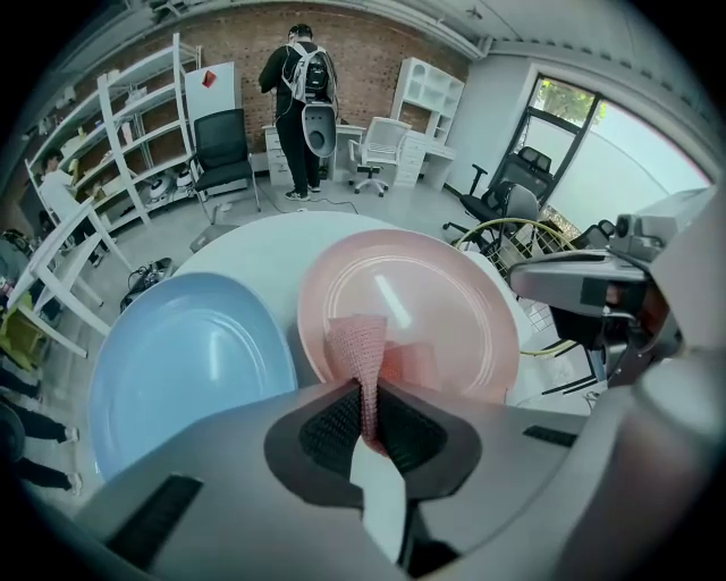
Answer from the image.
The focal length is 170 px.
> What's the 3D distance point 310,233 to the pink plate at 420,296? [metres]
It comes to 0.20 metres.
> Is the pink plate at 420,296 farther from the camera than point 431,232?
nope
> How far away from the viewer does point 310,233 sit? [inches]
Estimated at 11 inches.
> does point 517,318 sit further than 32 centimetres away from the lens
yep
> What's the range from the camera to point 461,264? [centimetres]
I'd say 23 centimetres.
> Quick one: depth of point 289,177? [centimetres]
Maybe 175 centimetres.
